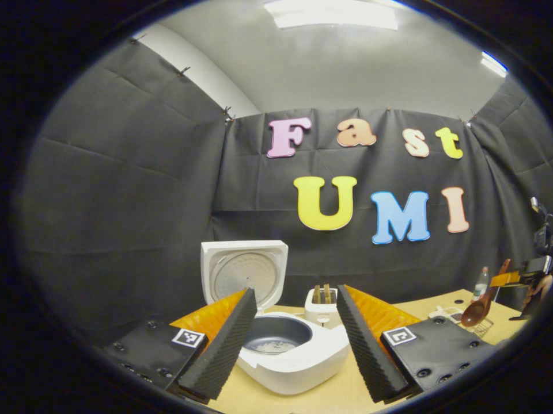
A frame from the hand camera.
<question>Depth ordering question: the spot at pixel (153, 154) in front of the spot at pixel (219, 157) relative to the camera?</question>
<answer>yes</answer>
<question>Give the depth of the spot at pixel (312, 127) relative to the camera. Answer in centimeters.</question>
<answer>approx. 115.3 cm</answer>
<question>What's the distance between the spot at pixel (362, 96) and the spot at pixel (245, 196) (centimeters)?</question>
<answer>approx. 258.7 cm</answer>
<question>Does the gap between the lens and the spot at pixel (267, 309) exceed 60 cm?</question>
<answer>yes</answer>
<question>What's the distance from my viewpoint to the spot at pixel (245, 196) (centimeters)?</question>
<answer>approx. 117.2 cm</answer>
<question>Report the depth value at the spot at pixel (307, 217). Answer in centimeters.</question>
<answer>approx. 102.1 cm</answer>
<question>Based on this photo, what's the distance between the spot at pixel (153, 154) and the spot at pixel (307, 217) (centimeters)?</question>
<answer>approx. 93.6 cm</answer>
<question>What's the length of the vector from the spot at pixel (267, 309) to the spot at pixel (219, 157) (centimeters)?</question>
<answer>approx. 120.3 cm</answer>
